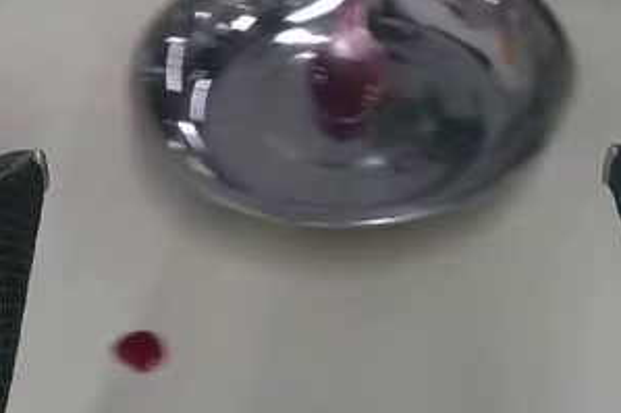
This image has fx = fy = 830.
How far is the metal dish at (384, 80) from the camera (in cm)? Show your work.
Actual span ≈ 13.7 cm
Edges: (135, 98), (572, 67)
Span in pixels = sqrt((572 - 135)^2 + (98 - 67)^2) = 438 px
Depth = focal length * actual span / span in pixels = 830 * 13.7 / 438 = 26.0 cm
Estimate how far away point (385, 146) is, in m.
0.27
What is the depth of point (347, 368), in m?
0.21
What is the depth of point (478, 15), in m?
0.28
